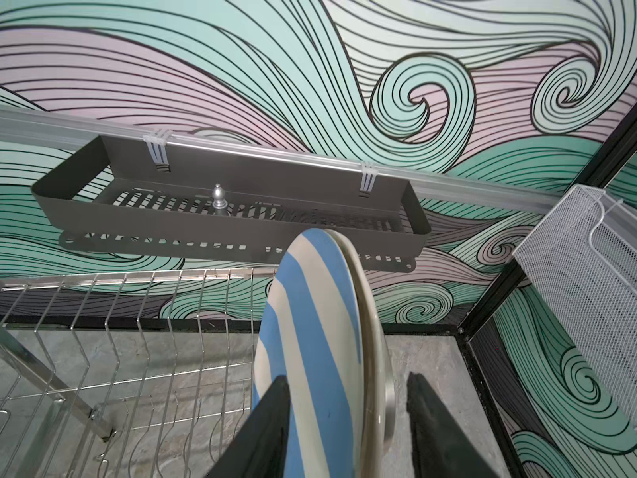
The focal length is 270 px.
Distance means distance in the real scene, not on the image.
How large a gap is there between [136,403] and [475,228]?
0.671m

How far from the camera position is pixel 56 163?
1.354ft

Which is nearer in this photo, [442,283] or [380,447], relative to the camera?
[380,447]

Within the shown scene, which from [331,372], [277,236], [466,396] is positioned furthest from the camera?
[466,396]

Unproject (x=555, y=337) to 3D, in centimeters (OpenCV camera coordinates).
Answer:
(45.3, 17.6, 46.7)

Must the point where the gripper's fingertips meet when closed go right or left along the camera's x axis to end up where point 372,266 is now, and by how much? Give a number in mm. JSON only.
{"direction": "right", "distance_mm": 58}

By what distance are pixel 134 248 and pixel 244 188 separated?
149mm

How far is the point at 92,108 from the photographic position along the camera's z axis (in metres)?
0.366

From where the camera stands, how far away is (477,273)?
584 mm

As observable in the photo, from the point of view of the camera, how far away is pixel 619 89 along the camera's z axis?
330 mm

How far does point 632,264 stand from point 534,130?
0.221 m

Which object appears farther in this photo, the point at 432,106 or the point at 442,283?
the point at 442,283

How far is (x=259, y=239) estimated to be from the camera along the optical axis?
0.296 m

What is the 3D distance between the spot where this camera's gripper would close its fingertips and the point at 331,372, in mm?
56

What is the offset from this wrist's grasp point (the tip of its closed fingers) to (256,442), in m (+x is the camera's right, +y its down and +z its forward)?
(-0.024, -0.005, -0.029)

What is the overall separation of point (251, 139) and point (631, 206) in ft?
1.913

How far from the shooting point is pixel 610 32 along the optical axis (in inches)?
11.53

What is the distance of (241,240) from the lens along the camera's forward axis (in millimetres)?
297

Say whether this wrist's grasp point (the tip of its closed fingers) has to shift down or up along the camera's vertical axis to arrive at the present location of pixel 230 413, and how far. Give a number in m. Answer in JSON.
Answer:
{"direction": "down", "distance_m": 0.240}

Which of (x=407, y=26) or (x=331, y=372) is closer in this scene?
(x=331, y=372)

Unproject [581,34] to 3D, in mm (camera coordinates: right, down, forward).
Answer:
(327, -239, 296)

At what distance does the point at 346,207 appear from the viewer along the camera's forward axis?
411 millimetres

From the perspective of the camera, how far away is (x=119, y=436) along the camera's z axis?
1.535ft

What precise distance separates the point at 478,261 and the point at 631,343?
283 millimetres

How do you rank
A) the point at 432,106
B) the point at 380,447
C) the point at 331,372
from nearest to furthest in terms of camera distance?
the point at 380,447, the point at 331,372, the point at 432,106

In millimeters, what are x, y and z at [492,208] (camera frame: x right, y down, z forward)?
(323, -53, 465)

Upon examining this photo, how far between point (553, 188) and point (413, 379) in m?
0.539
